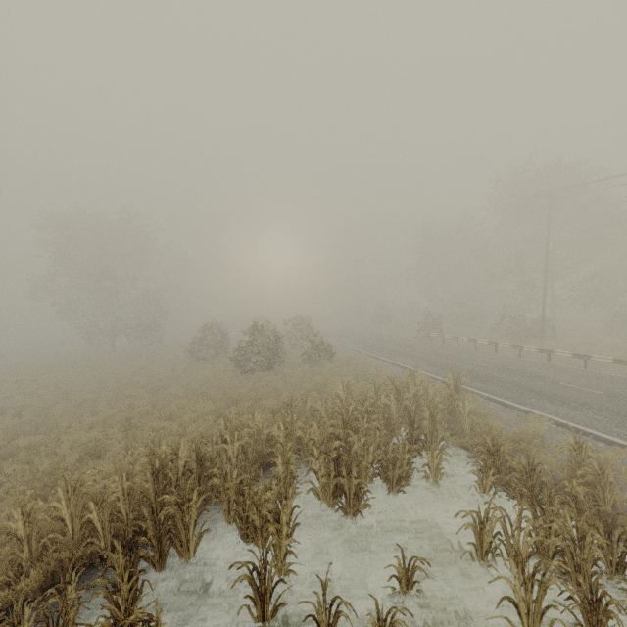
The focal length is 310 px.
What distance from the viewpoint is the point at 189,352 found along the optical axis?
96.0 feet

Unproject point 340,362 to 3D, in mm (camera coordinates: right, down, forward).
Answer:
(2029, 3726, 23609)

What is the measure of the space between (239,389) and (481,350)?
61.9ft

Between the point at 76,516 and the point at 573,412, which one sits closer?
the point at 76,516

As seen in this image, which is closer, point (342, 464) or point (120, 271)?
point (342, 464)

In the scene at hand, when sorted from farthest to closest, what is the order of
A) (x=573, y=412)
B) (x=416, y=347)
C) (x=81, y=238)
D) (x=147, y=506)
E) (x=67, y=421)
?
(x=81, y=238)
(x=416, y=347)
(x=67, y=421)
(x=573, y=412)
(x=147, y=506)

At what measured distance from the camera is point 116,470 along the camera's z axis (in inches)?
404

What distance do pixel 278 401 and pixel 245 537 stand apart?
785cm

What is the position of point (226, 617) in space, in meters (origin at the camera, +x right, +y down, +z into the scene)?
(-1.54, 5.40, 5.57)

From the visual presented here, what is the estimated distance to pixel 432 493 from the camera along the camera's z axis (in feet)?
28.5

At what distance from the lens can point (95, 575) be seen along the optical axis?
6.38 meters

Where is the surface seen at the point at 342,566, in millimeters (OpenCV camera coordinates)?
(603, 5282, 6539)

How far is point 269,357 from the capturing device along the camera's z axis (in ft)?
69.9

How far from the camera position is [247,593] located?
6.00 meters

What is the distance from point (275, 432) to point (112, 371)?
2205 cm

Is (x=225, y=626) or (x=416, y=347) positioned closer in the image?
(x=225, y=626)

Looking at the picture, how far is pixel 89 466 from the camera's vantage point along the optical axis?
959 centimetres

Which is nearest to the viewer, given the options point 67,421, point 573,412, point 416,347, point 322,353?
point 573,412

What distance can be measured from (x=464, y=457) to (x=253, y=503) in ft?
22.7
